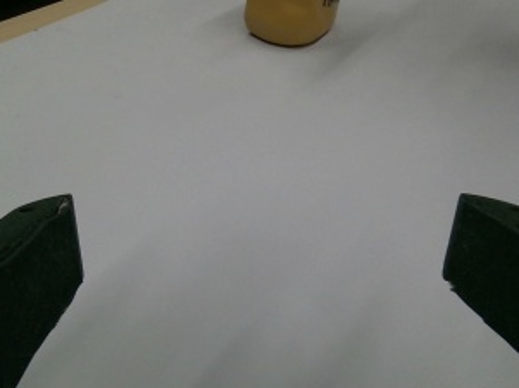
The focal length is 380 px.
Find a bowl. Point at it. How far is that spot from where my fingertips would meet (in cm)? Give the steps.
Where the fingertips would meet: pixel (269, 213), depth ≈ 11.2 cm
Bowl: pixel (288, 21), depth ≈ 28.3 cm
Forward = object depth - fingertip depth = 28.3 - 11.2 = 17.1 cm
Right of the fingertips ≈ 3.0 cm
Down from the fingertips ≈ -14.3 cm
Distance = √(forward² + right² + down²) = √(17.1² + 3.0² + (-14.3)²) = 22.5 cm
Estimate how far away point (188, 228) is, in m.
0.176
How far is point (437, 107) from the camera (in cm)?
24.6
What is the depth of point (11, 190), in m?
0.192
